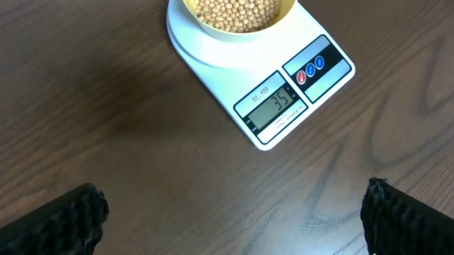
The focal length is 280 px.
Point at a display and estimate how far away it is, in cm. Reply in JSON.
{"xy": [276, 104], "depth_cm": 30.5}
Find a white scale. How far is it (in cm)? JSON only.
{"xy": [271, 76], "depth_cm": 30.9}
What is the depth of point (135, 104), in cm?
31.7
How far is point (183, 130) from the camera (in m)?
0.312
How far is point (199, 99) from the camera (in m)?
0.321
